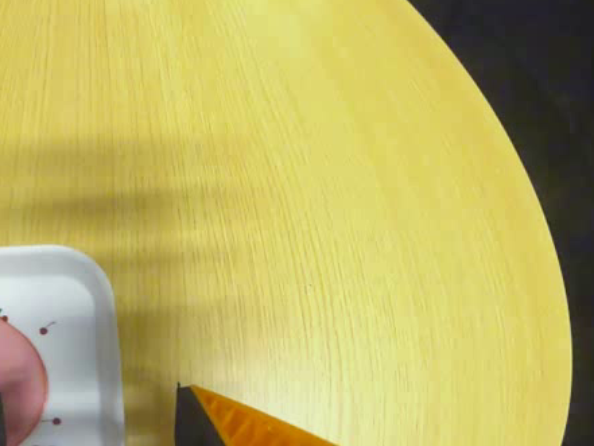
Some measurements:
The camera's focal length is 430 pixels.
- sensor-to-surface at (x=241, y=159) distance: 10.0 inches
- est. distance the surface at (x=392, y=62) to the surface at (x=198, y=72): 6.8 inches
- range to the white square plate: 7.3 inches
